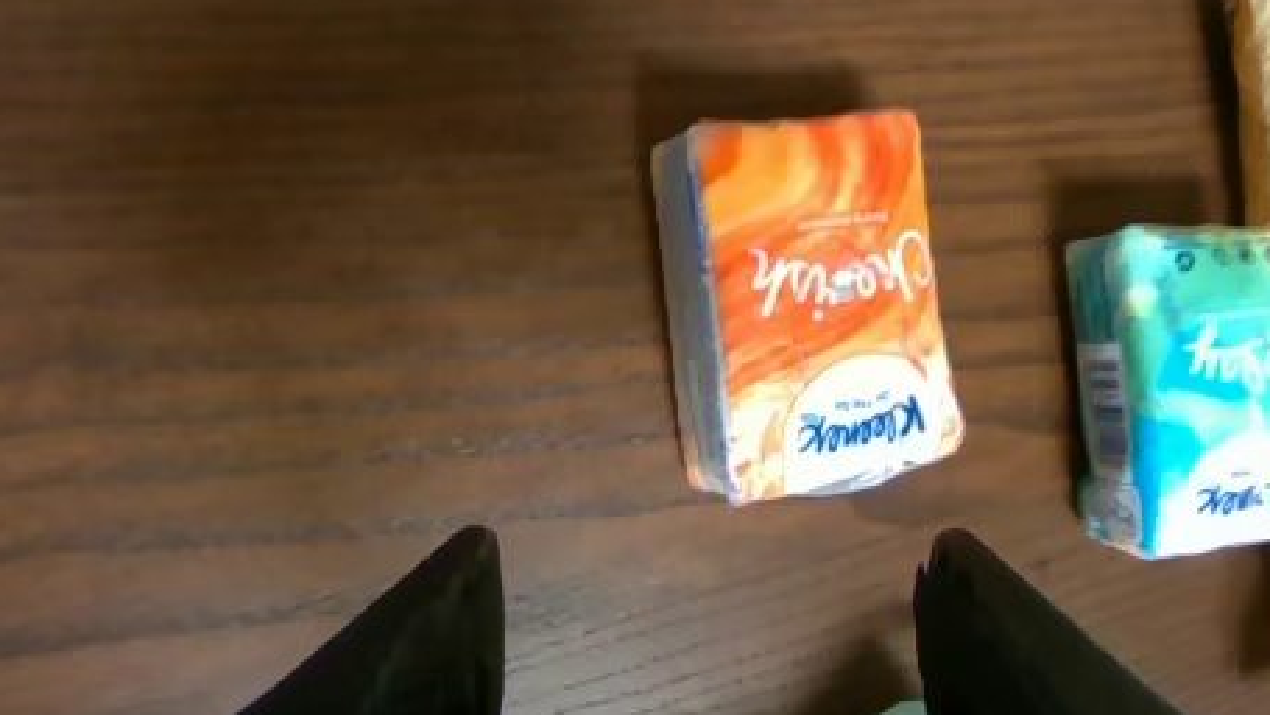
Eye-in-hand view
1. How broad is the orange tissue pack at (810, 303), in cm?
5.4
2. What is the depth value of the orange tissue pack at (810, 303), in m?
0.170
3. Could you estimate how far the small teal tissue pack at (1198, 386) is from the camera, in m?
0.196
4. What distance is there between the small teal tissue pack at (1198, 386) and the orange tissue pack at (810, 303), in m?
0.094
